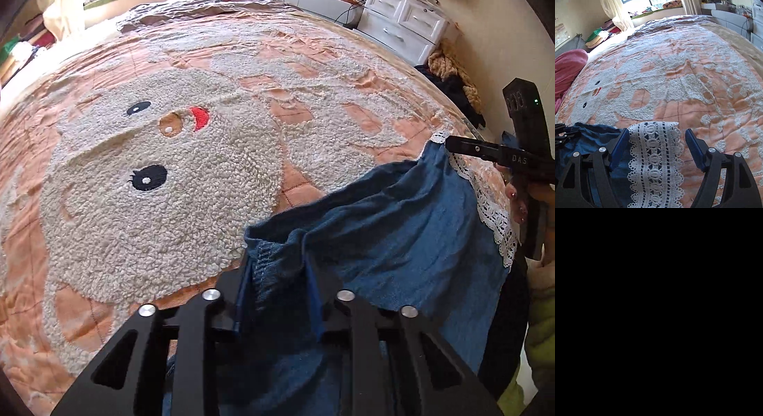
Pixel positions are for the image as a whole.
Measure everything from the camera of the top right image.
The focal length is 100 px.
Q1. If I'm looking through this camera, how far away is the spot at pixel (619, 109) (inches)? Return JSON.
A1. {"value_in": 8.5}

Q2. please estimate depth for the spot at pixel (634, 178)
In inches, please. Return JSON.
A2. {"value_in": 3.7}

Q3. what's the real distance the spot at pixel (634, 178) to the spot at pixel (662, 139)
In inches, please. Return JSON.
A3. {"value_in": 2.5}

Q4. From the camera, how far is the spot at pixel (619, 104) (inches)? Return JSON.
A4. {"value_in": 8.9}

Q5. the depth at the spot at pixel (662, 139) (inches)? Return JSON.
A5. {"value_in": 4.2}

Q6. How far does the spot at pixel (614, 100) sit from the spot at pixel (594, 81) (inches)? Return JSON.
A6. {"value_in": 9.9}

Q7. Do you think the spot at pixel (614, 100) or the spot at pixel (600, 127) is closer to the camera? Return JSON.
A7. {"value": "spot at pixel (600, 127)"}

